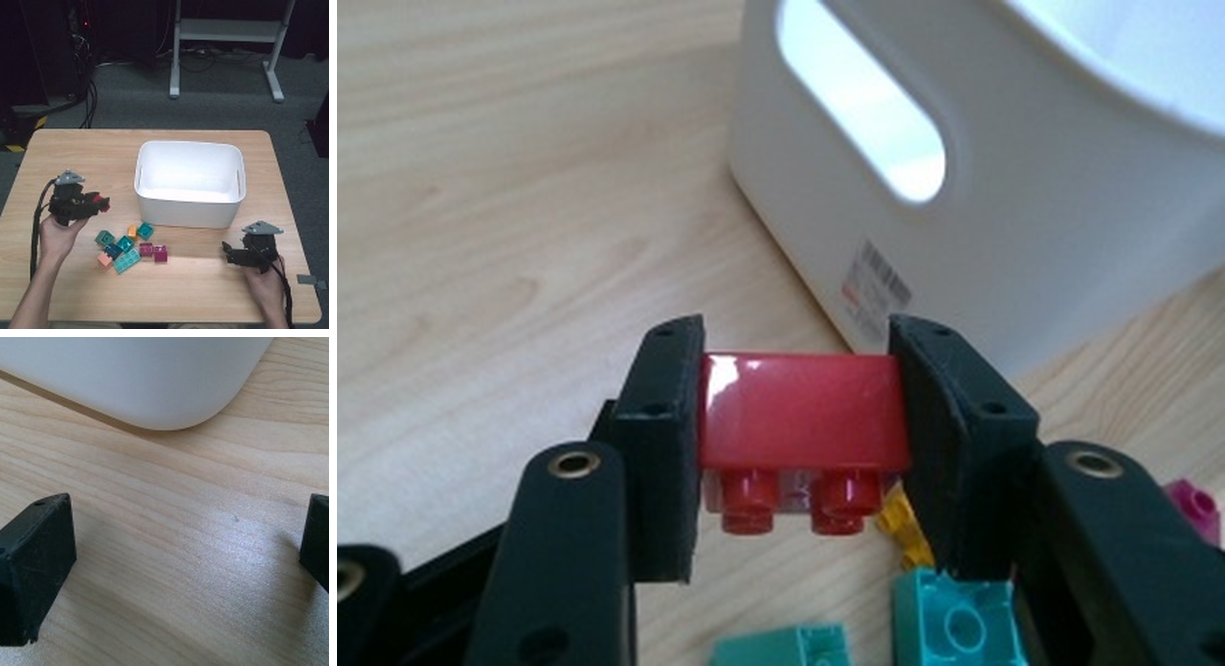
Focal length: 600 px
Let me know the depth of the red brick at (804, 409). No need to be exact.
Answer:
approximately 91 mm
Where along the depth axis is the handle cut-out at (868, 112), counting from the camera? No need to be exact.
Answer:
approximately 325 mm
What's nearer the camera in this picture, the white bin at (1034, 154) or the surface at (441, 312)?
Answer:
the white bin at (1034, 154)
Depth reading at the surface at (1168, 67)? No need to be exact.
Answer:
approximately 337 mm
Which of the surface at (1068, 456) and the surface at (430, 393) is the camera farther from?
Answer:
the surface at (430, 393)
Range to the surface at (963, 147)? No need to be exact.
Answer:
approximately 154 mm
